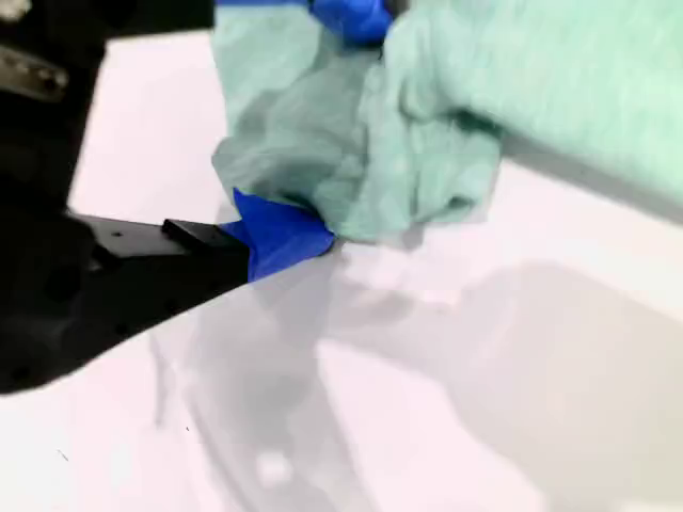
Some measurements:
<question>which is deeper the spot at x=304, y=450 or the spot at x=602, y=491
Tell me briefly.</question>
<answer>It would be the spot at x=304, y=450.</answer>
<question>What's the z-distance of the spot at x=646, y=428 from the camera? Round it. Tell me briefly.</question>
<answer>7 cm from the camera.</answer>
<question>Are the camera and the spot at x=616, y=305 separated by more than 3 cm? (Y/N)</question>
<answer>Y.</answer>
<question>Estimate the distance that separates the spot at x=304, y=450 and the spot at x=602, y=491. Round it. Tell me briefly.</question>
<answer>approx 7 cm</answer>
